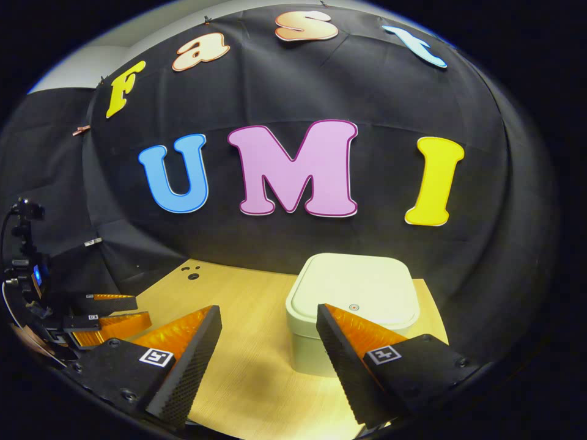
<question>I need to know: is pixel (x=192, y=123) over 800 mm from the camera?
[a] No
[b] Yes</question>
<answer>a</answer>
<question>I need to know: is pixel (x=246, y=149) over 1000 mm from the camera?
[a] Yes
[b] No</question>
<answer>b</answer>
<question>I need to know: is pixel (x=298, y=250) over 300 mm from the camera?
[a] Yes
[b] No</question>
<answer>a</answer>
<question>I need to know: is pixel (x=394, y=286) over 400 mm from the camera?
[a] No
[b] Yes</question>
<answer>a</answer>
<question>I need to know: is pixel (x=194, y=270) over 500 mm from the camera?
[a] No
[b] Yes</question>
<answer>b</answer>
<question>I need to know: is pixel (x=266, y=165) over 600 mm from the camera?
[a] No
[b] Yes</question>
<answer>a</answer>
